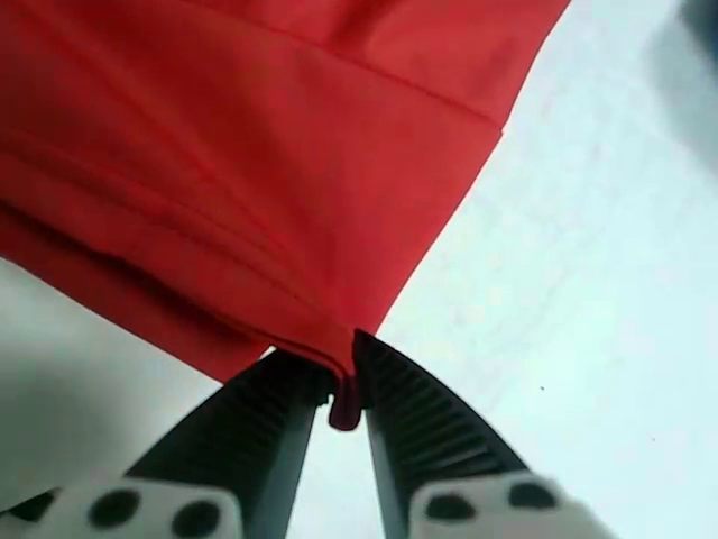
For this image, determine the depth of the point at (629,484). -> ~20.7 cm
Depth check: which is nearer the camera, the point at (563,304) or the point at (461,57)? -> the point at (461,57)
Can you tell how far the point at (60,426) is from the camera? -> ~15.2 cm
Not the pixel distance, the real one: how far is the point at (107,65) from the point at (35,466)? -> ~11.8 cm
